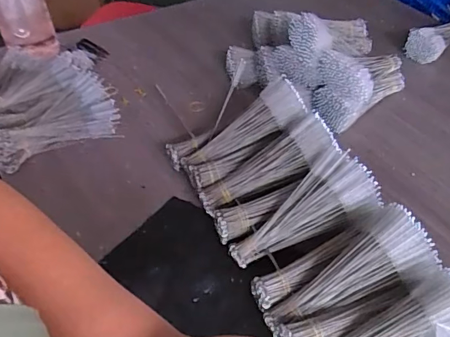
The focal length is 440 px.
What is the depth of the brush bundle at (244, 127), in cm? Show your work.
Edges: (175, 169), (299, 94)
Real size: about 25.8 cm
Size in pixels = sqrt((299 - 175)^2 + (169 - 94)^2) = 145 px
Depth = focal length * real size / size in pixels = 440 * 25.8 / 145 = 78.3 cm
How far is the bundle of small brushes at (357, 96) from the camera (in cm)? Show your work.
Edges: (314, 90), (402, 89)
Real size: about 19.0 cm
Size in pixels = sqrt((402 - 314)^2 + (90 - 89)^2) = 88 px
Depth = focal length * real size / size in pixels = 440 * 19.0 / 88 = 95.0 cm
